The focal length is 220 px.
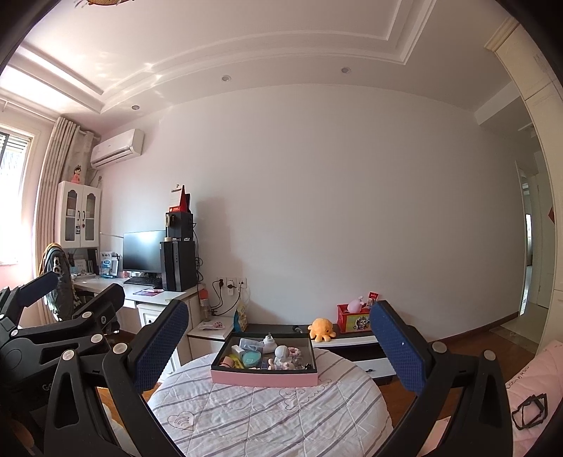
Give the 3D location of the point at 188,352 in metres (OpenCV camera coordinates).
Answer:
(-0.648, 0.816, 1.343)

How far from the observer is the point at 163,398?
1.216 ft

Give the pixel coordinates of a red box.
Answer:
[353,318]

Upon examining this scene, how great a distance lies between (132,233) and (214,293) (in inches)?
37.81

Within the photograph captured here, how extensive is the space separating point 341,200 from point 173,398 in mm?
1657

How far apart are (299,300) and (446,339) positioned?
5.345 ft

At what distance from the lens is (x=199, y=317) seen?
1574 mm

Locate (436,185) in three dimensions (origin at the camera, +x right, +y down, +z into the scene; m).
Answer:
(1.479, -0.520, 1.571)

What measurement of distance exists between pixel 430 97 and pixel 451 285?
1.979 m

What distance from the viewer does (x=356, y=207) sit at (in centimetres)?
165.4

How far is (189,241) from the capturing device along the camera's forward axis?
1600mm

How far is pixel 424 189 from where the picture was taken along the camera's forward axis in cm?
158.8

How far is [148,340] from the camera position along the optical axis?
0.245 feet

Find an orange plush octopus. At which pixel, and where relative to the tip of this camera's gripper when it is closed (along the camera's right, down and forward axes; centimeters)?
(322,329), offset (30.4, 56.6, 123.4)

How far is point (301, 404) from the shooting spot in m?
0.399

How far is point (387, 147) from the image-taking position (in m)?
1.627

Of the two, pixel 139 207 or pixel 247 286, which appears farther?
pixel 139 207

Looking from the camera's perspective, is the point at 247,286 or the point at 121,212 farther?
the point at 121,212

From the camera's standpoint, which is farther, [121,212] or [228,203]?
[121,212]
